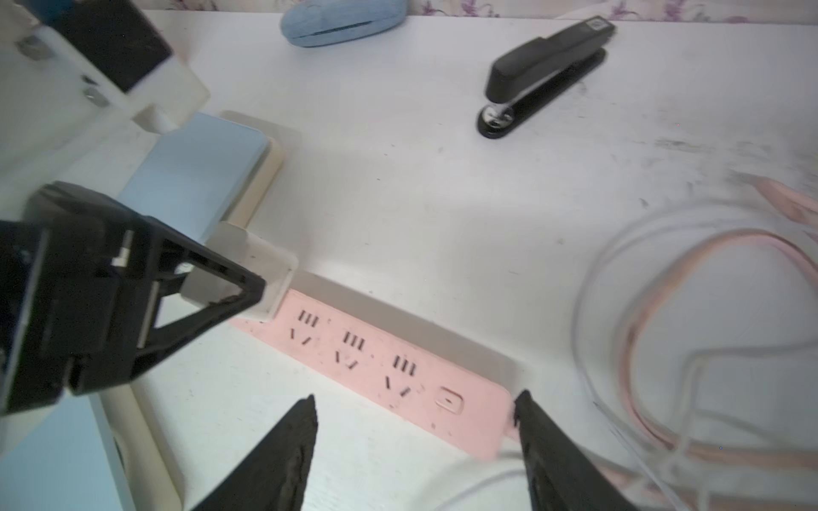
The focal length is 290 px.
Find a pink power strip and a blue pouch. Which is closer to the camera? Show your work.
Pink power strip: pixel (450, 401), depth ≈ 19.2 cm
Blue pouch: pixel (322, 22), depth ≈ 34.6 cm
Compare the depths: 19.2 < 34.6
Answer: pink power strip
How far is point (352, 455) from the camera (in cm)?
21.6
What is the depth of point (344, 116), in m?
0.33
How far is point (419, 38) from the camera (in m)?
0.36
